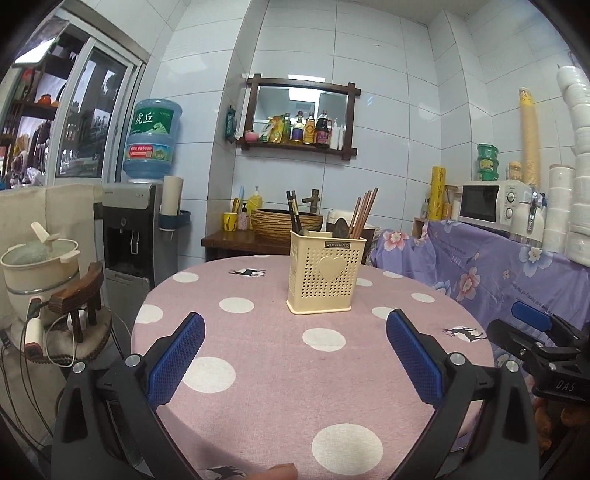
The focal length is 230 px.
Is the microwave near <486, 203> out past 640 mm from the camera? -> Yes.
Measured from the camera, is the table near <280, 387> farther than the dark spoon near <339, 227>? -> No.
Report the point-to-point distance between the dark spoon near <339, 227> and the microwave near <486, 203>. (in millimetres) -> 981 mm.
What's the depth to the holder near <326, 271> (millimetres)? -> 422 mm.
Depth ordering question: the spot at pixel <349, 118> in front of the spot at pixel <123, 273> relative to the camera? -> No.
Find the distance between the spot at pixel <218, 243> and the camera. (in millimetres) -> 1024 mm.
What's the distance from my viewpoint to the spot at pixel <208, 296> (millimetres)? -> 454 mm.
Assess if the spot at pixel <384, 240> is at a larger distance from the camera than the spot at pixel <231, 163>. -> No.
